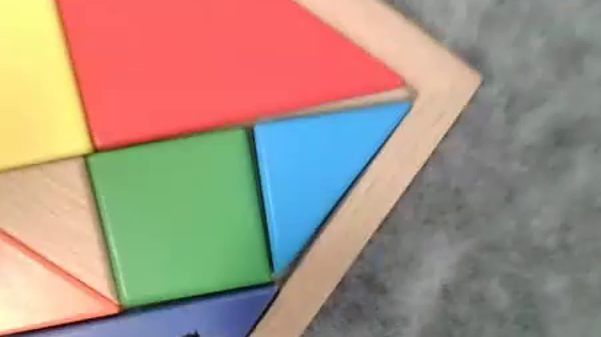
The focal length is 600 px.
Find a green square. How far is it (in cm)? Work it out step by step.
Position in the image: (179, 200)
Endpoints: (104, 231), (259, 204)
Span in the image = sqrt((259 - 104)^2 + (231 - 204)^2) = 157 px
True span: about 3.7 cm
Distance = focal length * true span / span in the image = 600 * 3.7 / 157 = 14.1 cm
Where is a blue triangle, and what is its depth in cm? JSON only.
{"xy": [312, 156], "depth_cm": 13.7}
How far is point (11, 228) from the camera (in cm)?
14.2
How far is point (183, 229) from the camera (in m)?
0.142
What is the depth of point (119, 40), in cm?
13.0
